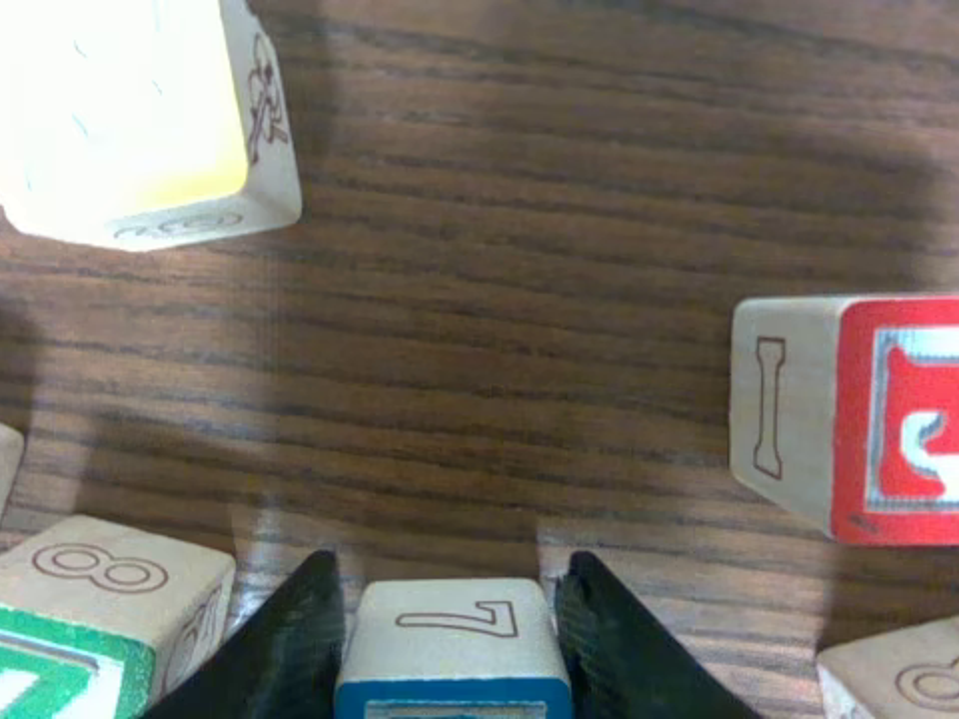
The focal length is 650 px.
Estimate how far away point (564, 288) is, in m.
0.108
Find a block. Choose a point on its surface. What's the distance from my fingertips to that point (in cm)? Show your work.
Where the fingertips would meet: at (438, 590), depth ≈ 9.5 cm
Block: at (904, 410), depth ≈ 7.8 cm
Forward = object depth - fingertip depth = 7.8 - 9.5 = -1.7 cm
Right of the fingertips ≈ 5.7 cm
Down from the fingertips ≈ -2.8 cm
Straight-line distance = √(forward² + right² + down²) = √((-1.7)² + 5.7² + (-2.8)²) = 6.6 cm
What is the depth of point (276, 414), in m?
0.110
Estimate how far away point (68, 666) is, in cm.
8.2
